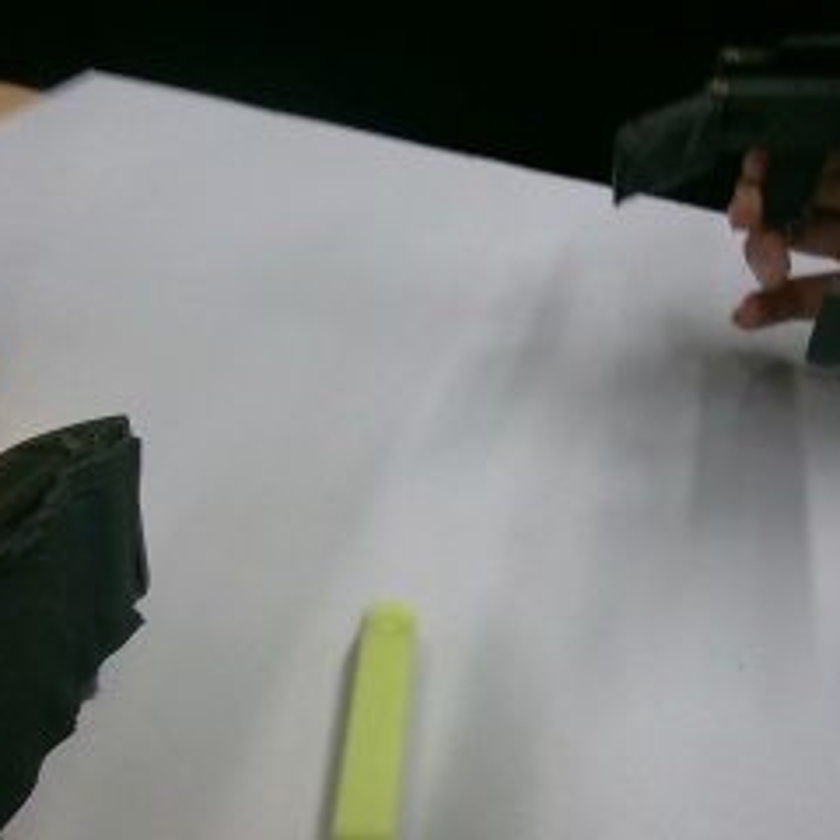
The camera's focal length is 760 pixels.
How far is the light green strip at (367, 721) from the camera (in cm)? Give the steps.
True size ~ 1.3 cm
Opposite edges: (347, 719), (403, 725)
Size in pixels = sqrt((403 - 347)**2 + (725 - 719)**2) = 56 px
Distance from the camera = focal length * true size / size in pixels = 760 * 1.3 / 56 = 17.6 cm
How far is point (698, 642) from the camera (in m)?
0.220
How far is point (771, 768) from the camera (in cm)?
19.4
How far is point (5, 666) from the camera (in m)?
0.066
